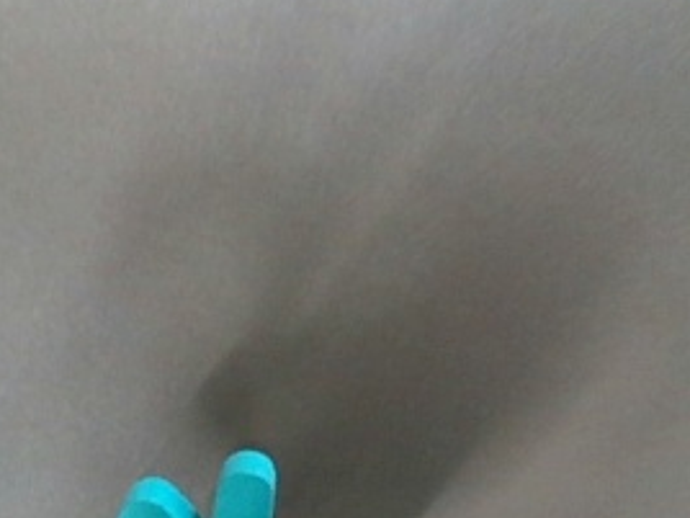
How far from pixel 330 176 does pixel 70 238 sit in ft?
0.137

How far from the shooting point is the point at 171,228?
15.5cm

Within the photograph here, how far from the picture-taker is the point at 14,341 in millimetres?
158

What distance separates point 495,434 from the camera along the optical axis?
16.7 cm

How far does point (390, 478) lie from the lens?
0.168 meters

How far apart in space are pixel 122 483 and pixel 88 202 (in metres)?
0.048

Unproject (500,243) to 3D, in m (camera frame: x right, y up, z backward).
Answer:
(0.024, 0.002, -0.159)

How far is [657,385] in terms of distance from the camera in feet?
0.547

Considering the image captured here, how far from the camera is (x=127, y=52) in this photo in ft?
0.487

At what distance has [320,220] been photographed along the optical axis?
0.156 meters

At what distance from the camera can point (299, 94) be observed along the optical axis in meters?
0.152

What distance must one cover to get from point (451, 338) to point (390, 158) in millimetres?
31

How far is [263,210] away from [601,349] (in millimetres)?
59

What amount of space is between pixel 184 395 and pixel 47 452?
25 mm

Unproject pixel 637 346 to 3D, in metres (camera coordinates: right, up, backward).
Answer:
(0.047, -0.014, -0.165)

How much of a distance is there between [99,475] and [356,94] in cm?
7.6

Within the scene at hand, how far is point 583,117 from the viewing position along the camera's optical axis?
0.509 feet

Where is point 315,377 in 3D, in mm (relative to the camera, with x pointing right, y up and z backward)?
(-5, -19, -163)
